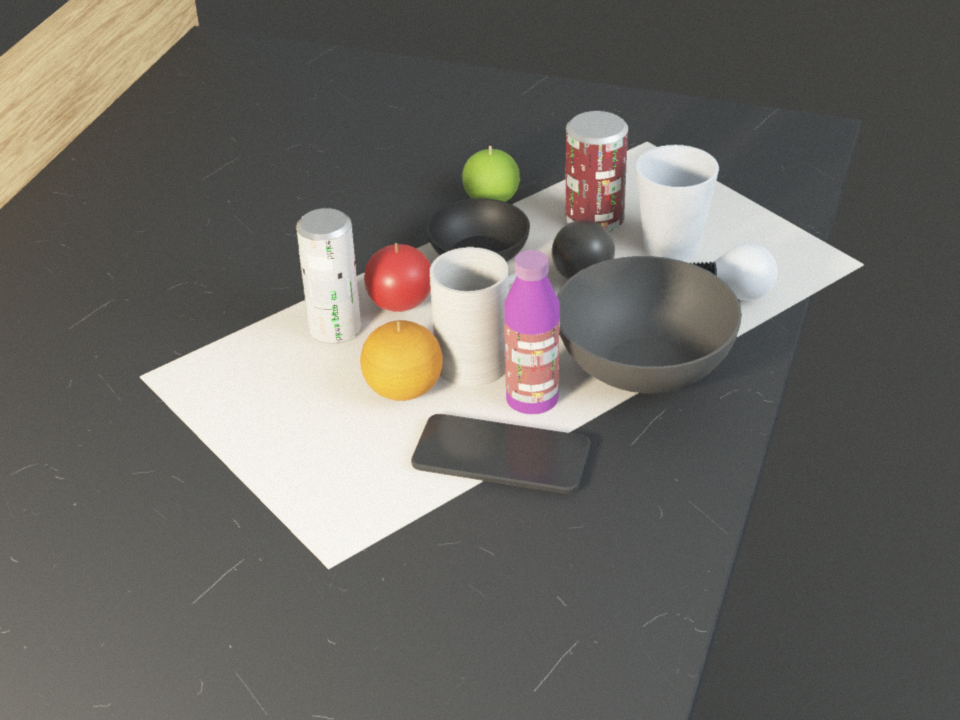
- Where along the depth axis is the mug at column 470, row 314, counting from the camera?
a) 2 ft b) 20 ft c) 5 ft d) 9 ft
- c
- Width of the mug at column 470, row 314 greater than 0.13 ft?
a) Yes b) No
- a
